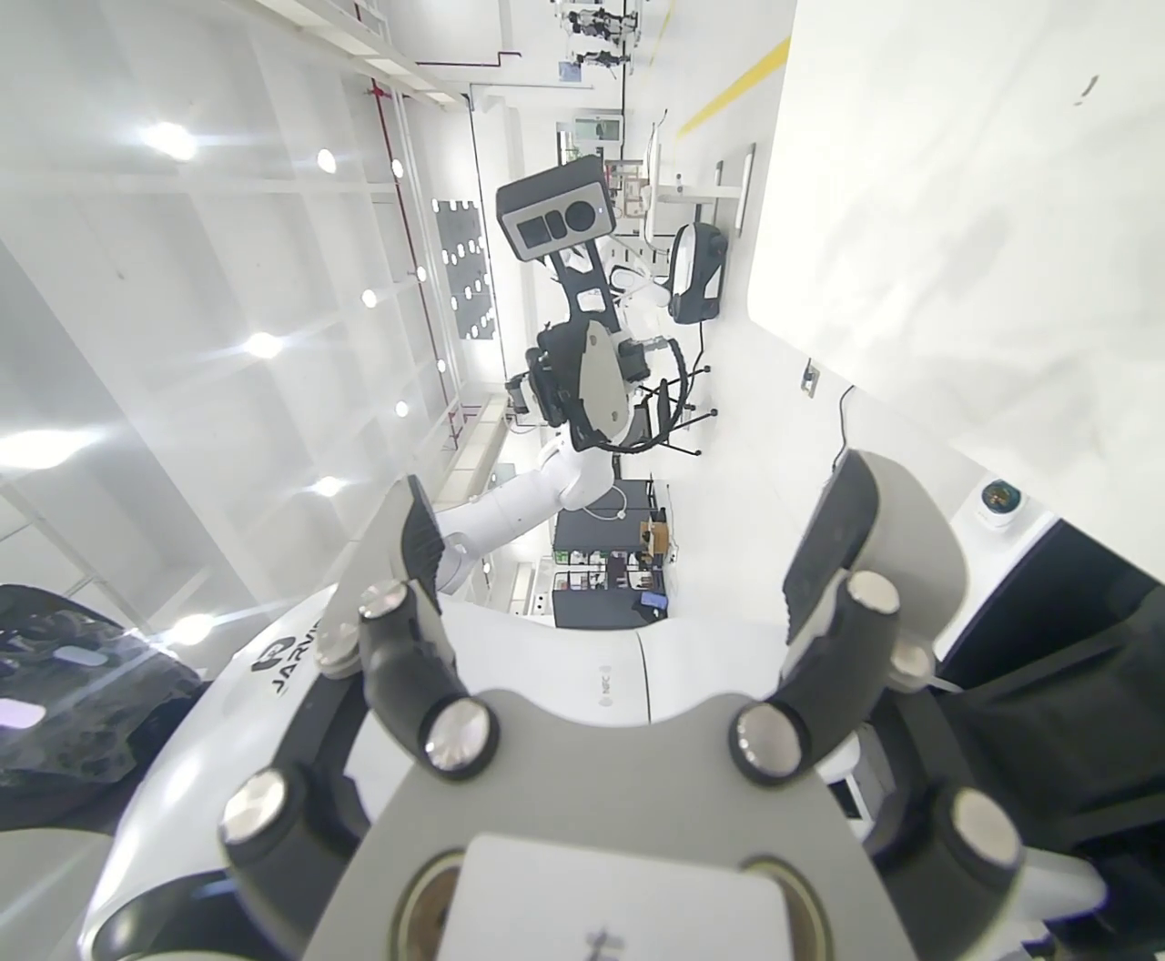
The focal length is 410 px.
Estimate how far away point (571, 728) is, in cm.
6.0
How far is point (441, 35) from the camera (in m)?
5.622
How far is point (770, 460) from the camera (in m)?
2.180
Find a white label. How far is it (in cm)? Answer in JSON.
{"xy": [528, 899], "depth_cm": 4.6}
